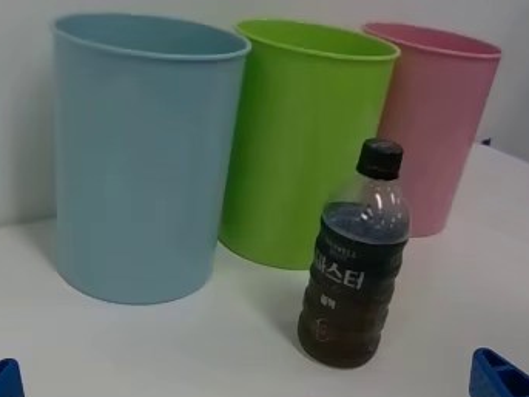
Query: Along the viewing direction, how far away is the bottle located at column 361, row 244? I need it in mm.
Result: ~404 mm
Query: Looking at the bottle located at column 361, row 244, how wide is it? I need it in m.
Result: ~0.059 m
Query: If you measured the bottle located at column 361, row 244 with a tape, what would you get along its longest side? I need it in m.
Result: ~0.170 m
